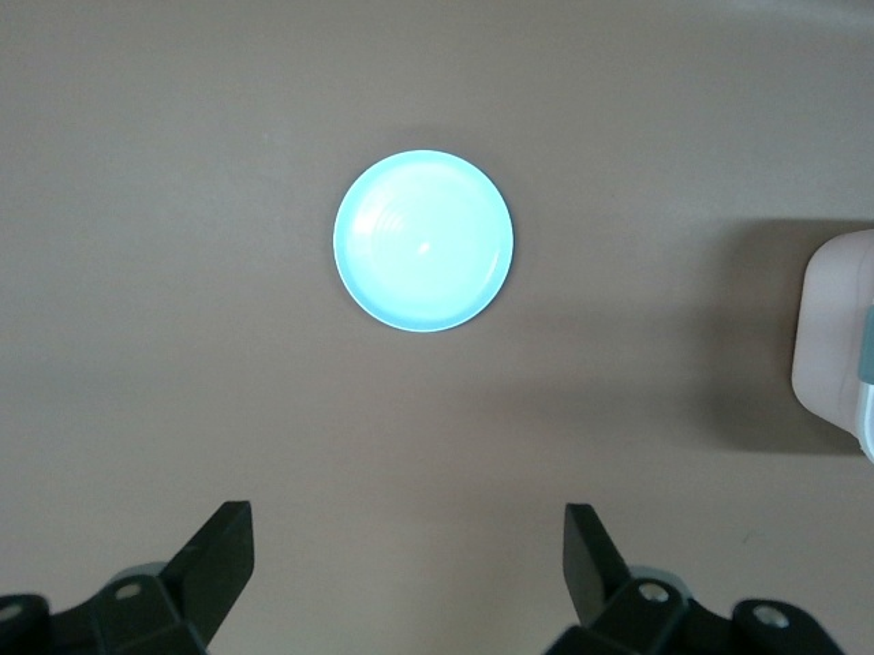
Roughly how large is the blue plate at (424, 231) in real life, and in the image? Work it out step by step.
Real size ~ 18.6 cm
Edges: (423, 150), (423, 330)
Apparent size = 330 - 150 = 180 px
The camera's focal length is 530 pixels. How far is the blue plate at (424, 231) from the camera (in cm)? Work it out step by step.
Depth = focal length * real size / apparent size = 530 * 18.6 / 180 = 54.8 cm
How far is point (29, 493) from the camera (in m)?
0.617
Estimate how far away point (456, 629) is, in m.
0.630
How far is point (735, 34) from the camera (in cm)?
53.2
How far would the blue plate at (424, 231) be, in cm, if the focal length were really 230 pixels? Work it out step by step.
Depth = focal length * real size / apparent size = 230 * 18.6 / 180 = 23.8 cm
